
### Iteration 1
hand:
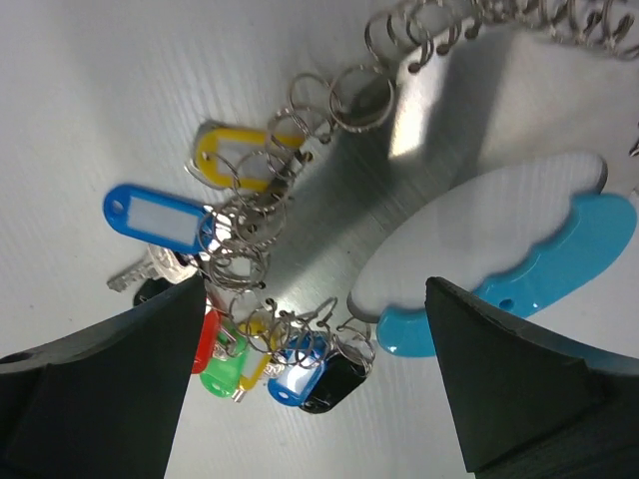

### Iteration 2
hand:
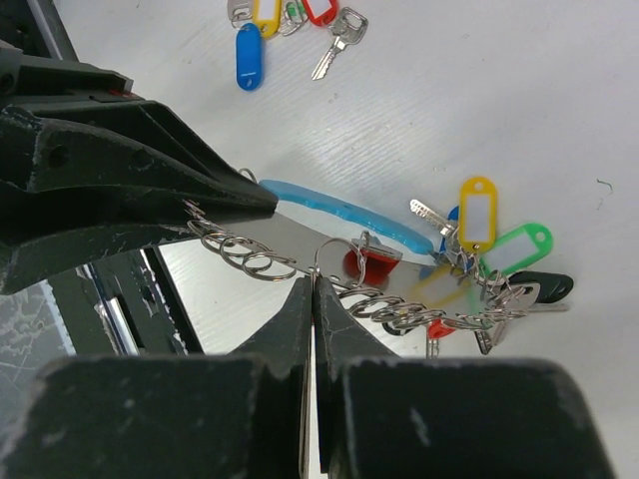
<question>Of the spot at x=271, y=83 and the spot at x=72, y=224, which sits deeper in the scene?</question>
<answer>Of the spot at x=271, y=83 and the spot at x=72, y=224, the more distant from the viewpoint is the spot at x=271, y=83.</answer>
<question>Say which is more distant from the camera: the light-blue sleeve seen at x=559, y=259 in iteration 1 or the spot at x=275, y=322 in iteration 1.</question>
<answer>For the light-blue sleeve seen at x=559, y=259 in iteration 1 versus the spot at x=275, y=322 in iteration 1, the deeper object is the spot at x=275, y=322 in iteration 1.</answer>
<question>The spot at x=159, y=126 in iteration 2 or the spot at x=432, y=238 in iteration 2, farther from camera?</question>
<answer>Of the pair the spot at x=159, y=126 in iteration 2 and the spot at x=432, y=238 in iteration 2, the one farther out is the spot at x=432, y=238 in iteration 2.</answer>
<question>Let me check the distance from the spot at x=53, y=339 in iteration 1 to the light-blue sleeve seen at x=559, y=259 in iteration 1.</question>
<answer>The distance from the spot at x=53, y=339 in iteration 1 to the light-blue sleeve seen at x=559, y=259 in iteration 1 is 254 millimetres.</answer>
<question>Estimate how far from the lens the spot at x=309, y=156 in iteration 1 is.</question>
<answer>Looking through the camera, the spot at x=309, y=156 in iteration 1 is about 148 millimetres away.</answer>
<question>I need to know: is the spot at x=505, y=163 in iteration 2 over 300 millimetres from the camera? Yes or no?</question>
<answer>No</answer>
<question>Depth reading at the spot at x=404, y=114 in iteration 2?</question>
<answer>The distance from the camera to the spot at x=404, y=114 in iteration 2 is 261 millimetres.</answer>
